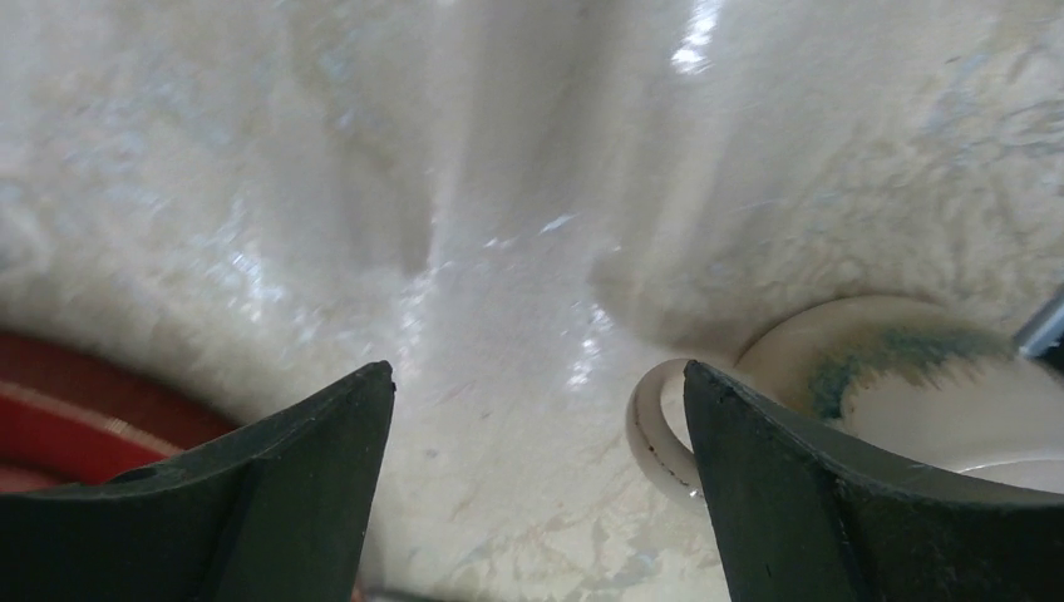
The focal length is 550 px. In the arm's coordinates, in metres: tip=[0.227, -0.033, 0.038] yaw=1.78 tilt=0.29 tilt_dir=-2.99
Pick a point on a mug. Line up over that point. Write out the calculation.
Mug: at (877, 364)
Spot straight below the gripper: (534, 331)
Error right in the picture ≈ 0.097 m
Error up in the picture ≈ 0.006 m (measured in the arm's xy plane; from this camera angle, the point appears below the landing spot)
Picture right, in the arm's axes = (cos(yaw), sin(yaw)) = (cos(1.78), sin(1.78)) = (-0.208, 0.978)
Picture up, in the arm's axes = (-sin(yaw), cos(yaw)) = (-0.978, -0.208)
Move = error right × picture right + error up × picture up = 0.097 × (-0.208, 0.978) + 0.006 × (-0.978, -0.208) = (-0.026, 0.094) m
Target = tip + move = (0.227, -0.033) + (-0.026, 0.094) = (0.201, 0.061) m
Length of the move = √((-0.026)² + 0.094²) = 0.098 m
Already lined up (within 0.02 m)? 0.098 ≥ 0.02, so no
